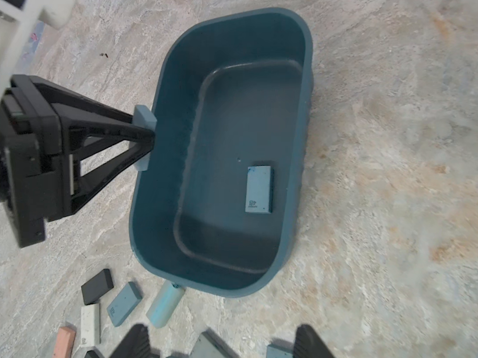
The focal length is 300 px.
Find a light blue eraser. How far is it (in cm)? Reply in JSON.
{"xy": [128, 297], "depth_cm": 34.9}
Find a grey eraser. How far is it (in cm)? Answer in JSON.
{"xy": [208, 355], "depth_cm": 28.8}
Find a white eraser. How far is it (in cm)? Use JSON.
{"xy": [90, 314], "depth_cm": 37.2}
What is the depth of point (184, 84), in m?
0.351
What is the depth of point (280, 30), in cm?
29.2
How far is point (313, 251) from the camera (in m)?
0.275
